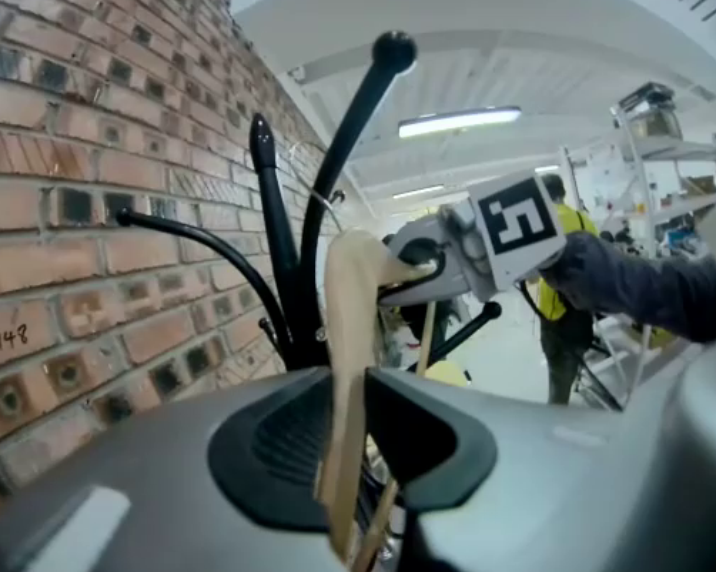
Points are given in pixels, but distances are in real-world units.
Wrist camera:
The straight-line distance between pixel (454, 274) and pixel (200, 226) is 408 millimetres.
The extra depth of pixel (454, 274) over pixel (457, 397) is 127 millimetres.
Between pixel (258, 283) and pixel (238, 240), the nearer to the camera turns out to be pixel (258, 283).
